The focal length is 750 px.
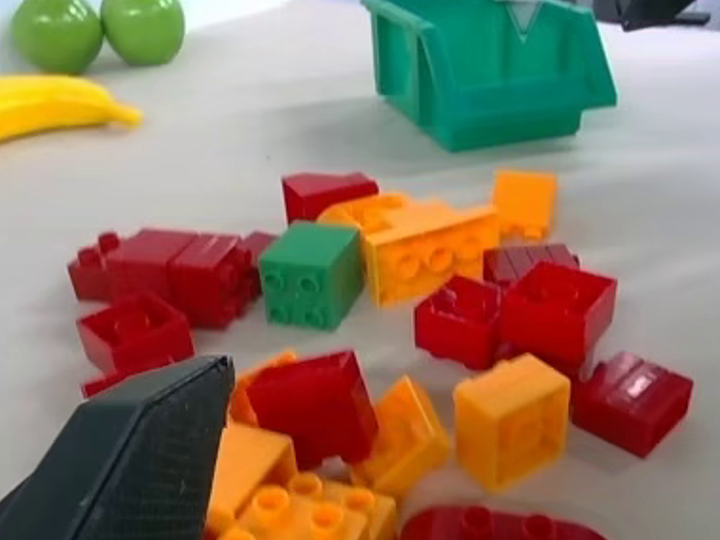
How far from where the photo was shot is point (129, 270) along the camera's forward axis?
0.306 meters

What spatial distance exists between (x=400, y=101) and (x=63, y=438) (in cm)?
49.6

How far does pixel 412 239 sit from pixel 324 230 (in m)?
0.038

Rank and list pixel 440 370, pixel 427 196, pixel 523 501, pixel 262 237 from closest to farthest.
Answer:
1. pixel 523 501
2. pixel 440 370
3. pixel 262 237
4. pixel 427 196

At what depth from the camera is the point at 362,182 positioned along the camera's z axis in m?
0.364

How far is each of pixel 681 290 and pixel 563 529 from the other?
16.7cm

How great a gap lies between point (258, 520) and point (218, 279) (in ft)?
0.437

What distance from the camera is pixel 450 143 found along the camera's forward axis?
47.4cm

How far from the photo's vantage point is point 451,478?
22.3 cm

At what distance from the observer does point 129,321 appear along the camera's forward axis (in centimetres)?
28.3

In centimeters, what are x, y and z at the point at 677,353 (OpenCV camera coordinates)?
(12.2, 3.2, 27.6)

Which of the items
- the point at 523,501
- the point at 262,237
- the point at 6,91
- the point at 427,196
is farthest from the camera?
the point at 6,91

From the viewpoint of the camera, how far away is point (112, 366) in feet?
0.881

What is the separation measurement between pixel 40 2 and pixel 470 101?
39.8 cm

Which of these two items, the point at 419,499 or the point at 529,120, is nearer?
the point at 419,499

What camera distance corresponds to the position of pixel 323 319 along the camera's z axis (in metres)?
0.303

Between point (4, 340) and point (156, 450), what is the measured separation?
10.49 inches

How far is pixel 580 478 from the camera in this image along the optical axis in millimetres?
224

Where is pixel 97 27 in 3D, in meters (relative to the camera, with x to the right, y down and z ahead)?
(-0.224, -0.208, 0.686)

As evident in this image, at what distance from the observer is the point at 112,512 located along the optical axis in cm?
6.6

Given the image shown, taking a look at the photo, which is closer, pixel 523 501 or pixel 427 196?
pixel 523 501

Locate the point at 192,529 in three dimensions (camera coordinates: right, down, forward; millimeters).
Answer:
(-19, 30, 86)

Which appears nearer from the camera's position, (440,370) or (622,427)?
(622,427)
